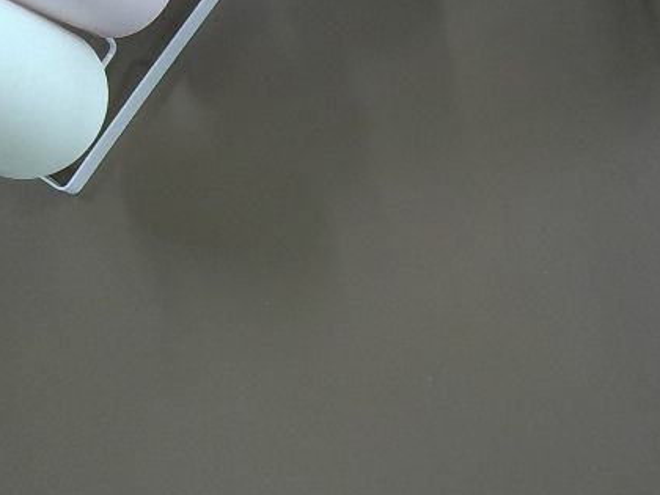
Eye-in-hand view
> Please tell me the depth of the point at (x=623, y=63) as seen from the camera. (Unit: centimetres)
Approximately 40.1 centimetres.
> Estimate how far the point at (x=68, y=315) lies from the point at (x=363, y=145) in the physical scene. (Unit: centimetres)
Approximately 19.2 centimetres.
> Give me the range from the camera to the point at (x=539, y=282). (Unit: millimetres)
Approximately 396 millimetres.
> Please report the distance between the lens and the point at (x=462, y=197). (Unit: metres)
Approximately 0.406 metres.
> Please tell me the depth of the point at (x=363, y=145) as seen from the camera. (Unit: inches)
Approximately 16.4 inches.
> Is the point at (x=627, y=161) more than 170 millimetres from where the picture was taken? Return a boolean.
True
